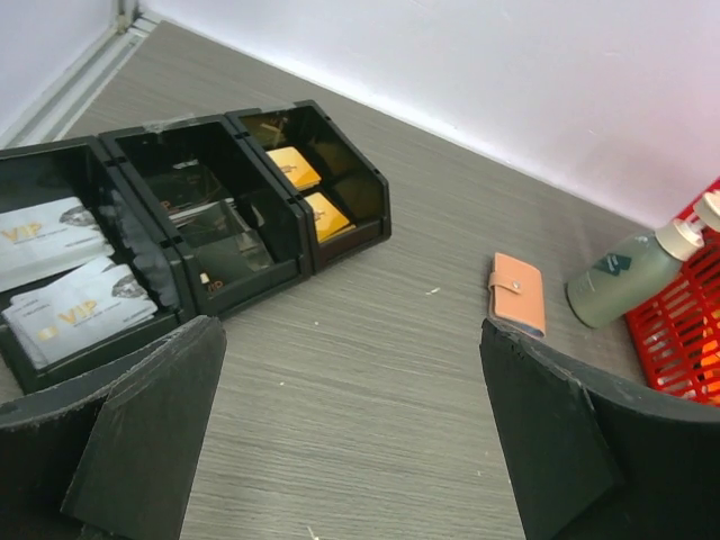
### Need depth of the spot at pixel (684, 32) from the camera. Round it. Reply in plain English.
From where the picture was taken, the spot at pixel (684, 32) is about 63 centimetres away.

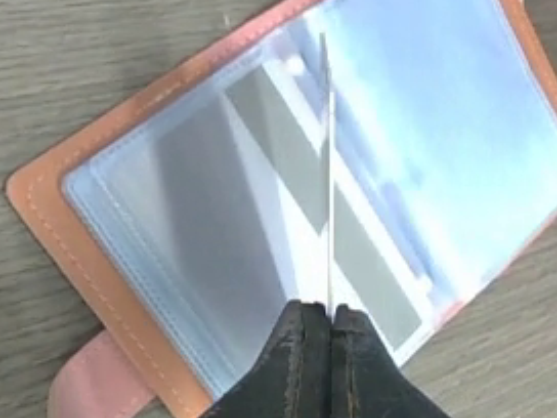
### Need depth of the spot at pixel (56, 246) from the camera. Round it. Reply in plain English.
From where the picture was taken, the spot at pixel (56, 246) is about 19 centimetres away.

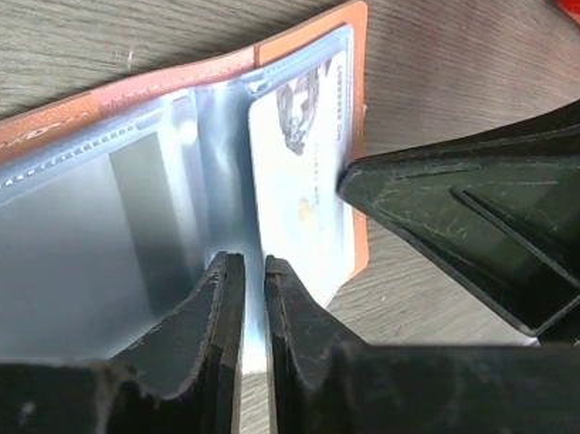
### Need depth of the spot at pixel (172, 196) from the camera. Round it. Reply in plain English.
From where the picture was taken, the spot at pixel (172, 196) is about 13 centimetres away.

